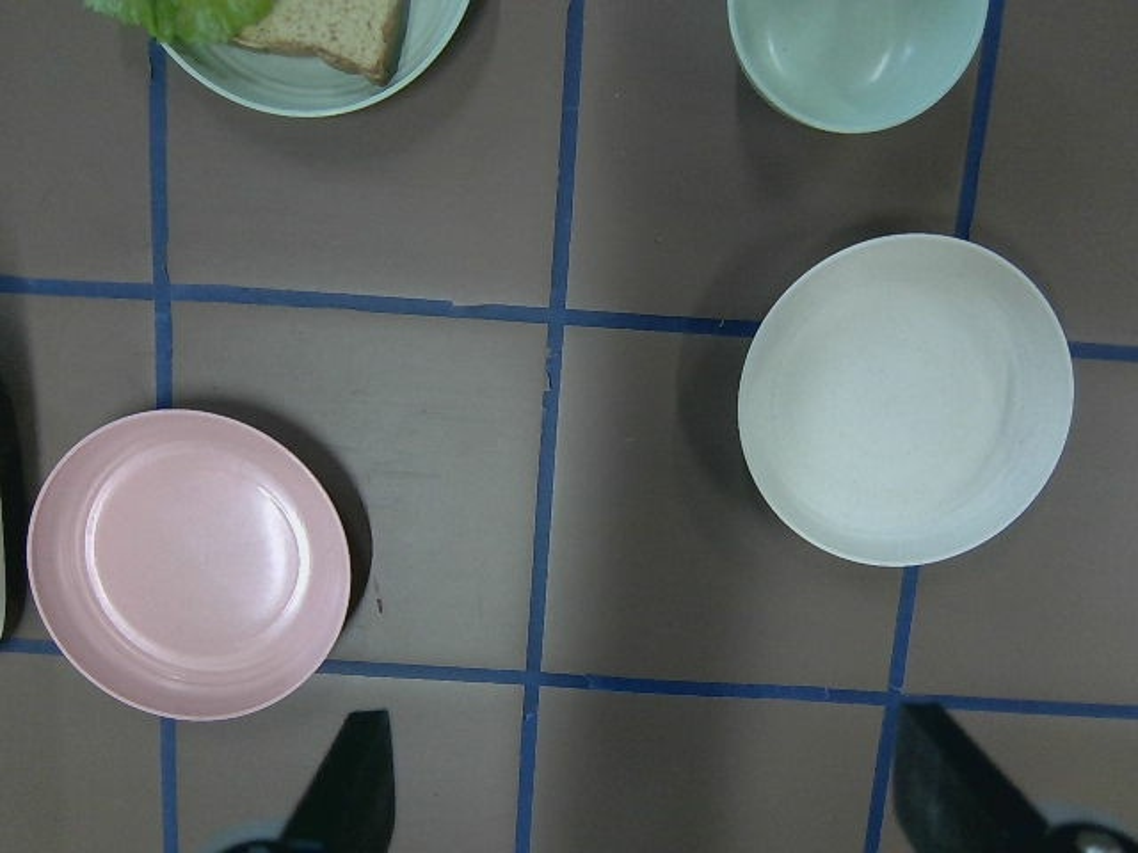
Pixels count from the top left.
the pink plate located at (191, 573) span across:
203 mm.
